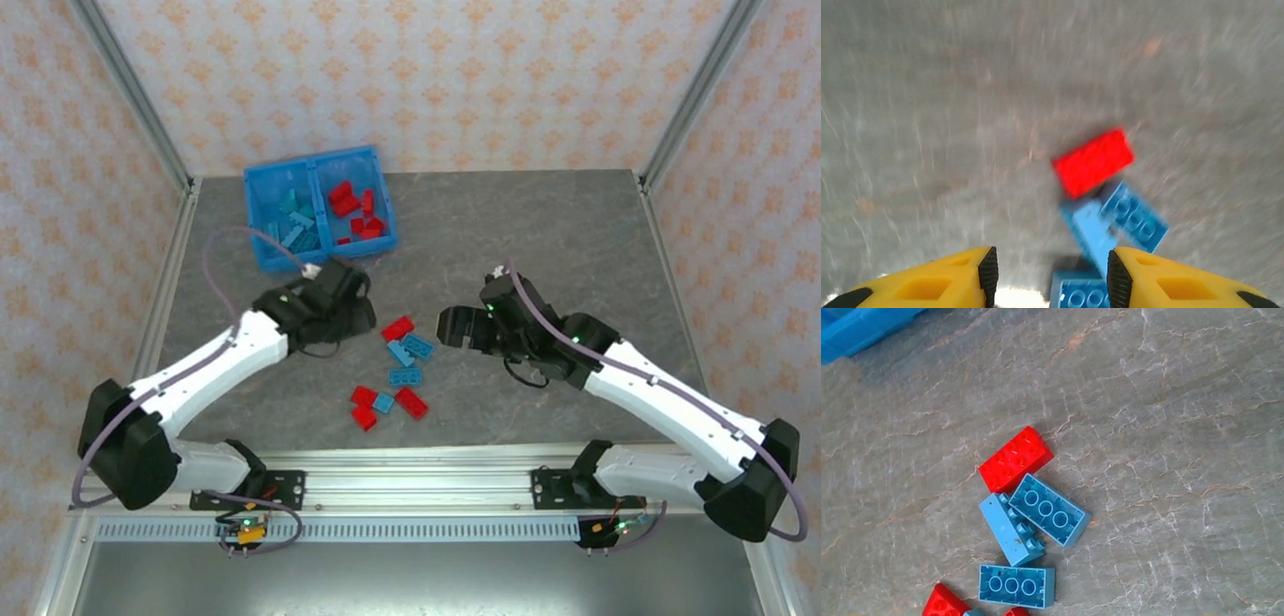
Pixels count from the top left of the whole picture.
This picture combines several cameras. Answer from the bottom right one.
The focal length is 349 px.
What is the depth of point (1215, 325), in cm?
26.5
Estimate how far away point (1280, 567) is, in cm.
22.7
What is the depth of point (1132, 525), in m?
0.274
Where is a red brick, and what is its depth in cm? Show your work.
Position in the image: (1016, 460)
Edges: (986, 485), (1042, 439)
Size in the image = √((1042 − 986)² + (485 − 439)²) = 72 px
Actual size ≈ 6.5 cm
Distance from the camera = focal length × actual size ÷ size in the image = 349 × 6.5 ÷ 72 = 31.5 cm
